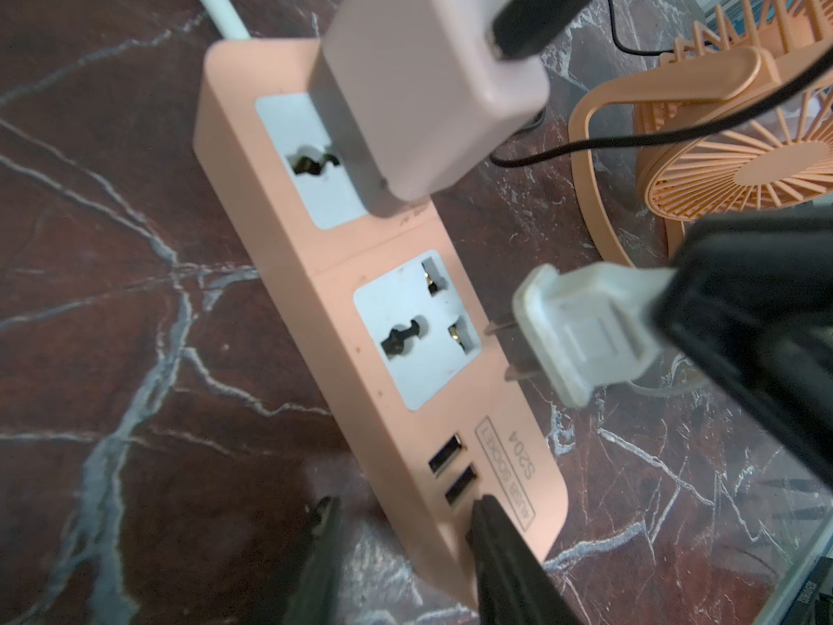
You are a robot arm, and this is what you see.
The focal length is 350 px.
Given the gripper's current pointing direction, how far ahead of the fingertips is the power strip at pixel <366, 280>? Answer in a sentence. The gripper's remaining advance to be level with the power strip is 2.3 cm.
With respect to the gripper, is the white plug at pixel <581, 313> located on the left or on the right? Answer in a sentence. Aligning the TCP with the white plug at pixel <581, 313> requires a shift to the right.
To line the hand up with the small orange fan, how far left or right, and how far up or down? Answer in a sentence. Lining up the fingers on the small orange fan means moving them 18.9 cm to the right and 6.7 cm up.
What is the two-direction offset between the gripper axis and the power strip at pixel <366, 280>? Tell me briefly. Move 1.0 cm to the left and 5.3 cm up.
